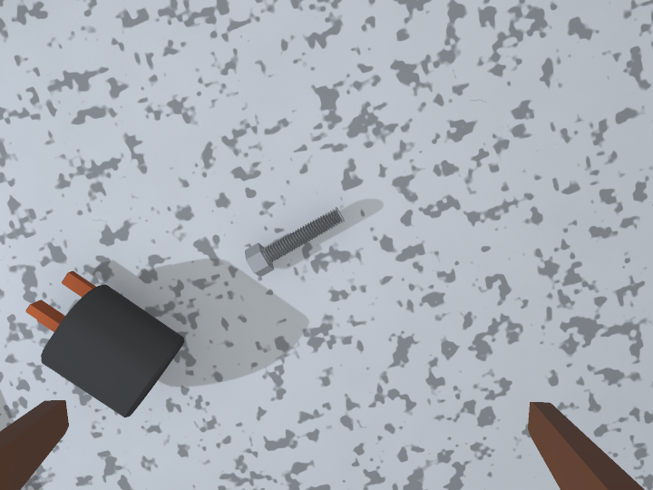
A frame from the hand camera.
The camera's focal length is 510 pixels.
Check the wrist cam and decide if the hand goes up or down to aim at the bolt. up
Could you work out how far sideways the hand has to go to line up with the charger? A rough figure will do. left: 86 mm
After going 300 mm forward, am I still short of the bolt? True or false? false
How much reach is still needed along the approach axis to get level with the charger? A rough figure will do. 88 mm
With respect to the TCP, which is closer, point (299, 109) or point (379, 27)? point (299, 109)
